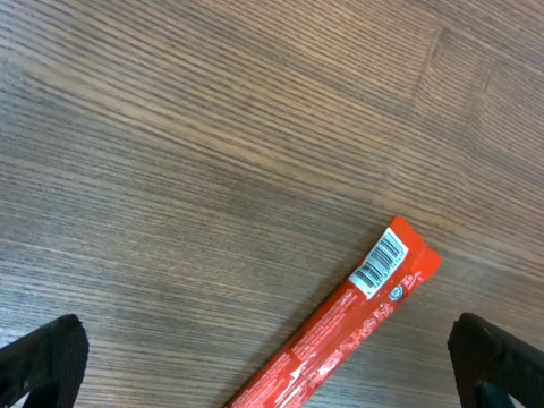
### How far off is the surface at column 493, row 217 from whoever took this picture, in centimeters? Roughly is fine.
Close to 20cm.

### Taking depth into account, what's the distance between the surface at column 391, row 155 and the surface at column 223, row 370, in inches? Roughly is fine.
Best guess: 5in.

